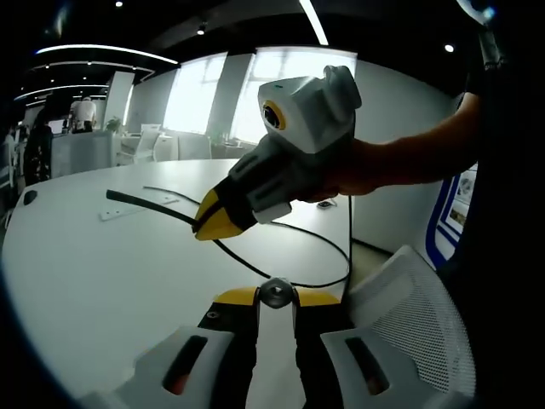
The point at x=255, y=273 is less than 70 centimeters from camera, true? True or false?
True
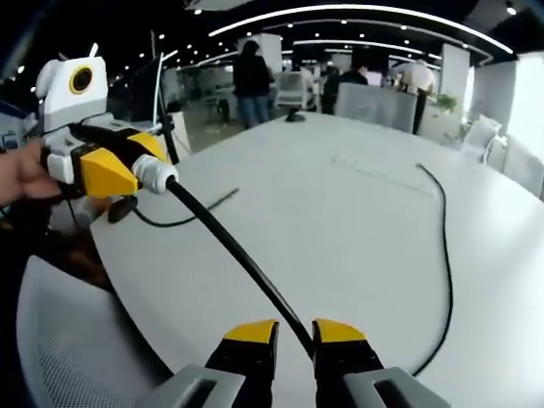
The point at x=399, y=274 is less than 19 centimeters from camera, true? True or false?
False
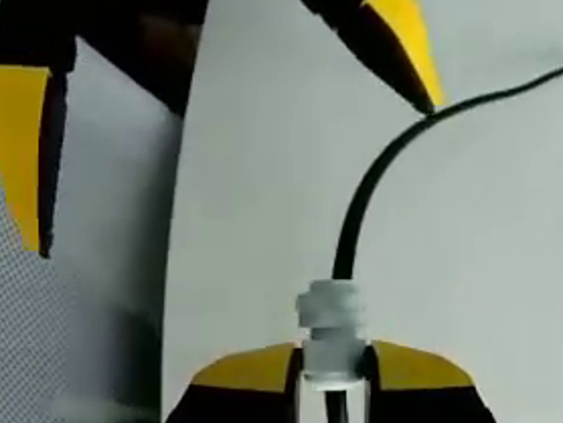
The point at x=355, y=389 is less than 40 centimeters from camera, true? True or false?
True
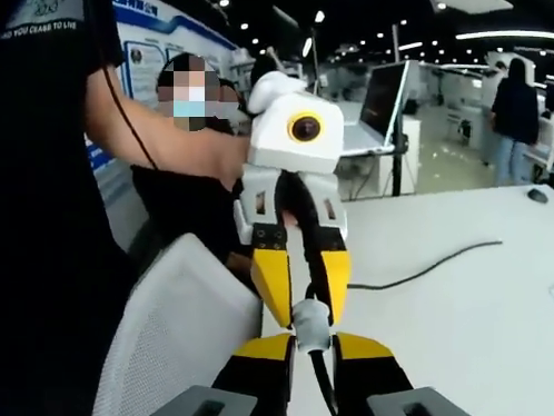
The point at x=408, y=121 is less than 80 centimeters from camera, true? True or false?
False
